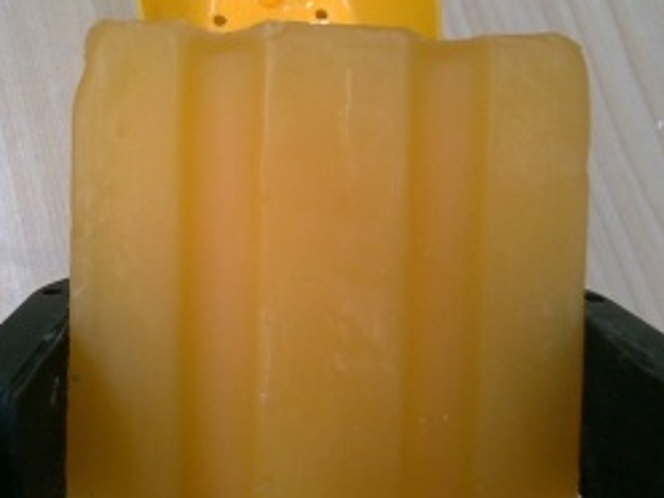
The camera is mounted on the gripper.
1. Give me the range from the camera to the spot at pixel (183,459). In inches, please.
2.8
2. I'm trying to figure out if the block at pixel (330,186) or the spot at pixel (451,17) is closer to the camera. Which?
block at pixel (330,186)
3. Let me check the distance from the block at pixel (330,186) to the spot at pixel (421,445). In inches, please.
1.4
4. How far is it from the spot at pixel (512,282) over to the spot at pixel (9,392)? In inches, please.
2.4
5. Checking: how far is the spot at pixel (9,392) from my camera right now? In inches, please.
2.3
